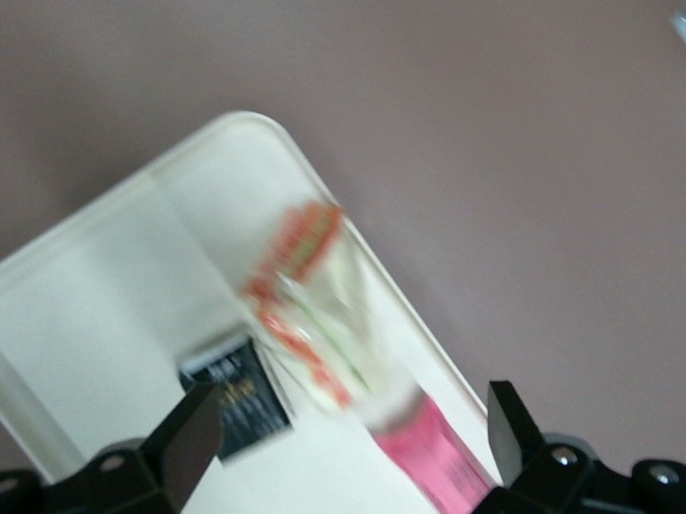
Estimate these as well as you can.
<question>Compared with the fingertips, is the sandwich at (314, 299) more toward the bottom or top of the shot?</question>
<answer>The sandwich at (314, 299) is closer to the top edge than the fingertips.</answer>
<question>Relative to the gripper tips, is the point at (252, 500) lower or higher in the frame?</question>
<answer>In the frame, the point at (252, 500) appears lower than the gripper tips.</answer>
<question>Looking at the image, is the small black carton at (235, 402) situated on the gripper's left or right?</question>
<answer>Left, I think.</answer>
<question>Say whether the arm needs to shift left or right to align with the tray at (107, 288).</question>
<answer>Left for the tray at (107, 288).</answer>
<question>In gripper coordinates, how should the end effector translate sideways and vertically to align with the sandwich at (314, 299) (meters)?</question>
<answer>It's 0.044 meters left and 0.022 meters down in the gripper's frame.</answer>
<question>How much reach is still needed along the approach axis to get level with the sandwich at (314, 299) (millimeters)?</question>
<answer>About 180 millimeters.</answer>
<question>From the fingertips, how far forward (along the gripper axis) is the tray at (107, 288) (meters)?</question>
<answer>Roughly 0.169 meters ahead of the tips.</answer>
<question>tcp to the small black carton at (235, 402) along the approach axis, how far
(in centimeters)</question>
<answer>Approximately 14.6 centimeters.</answer>
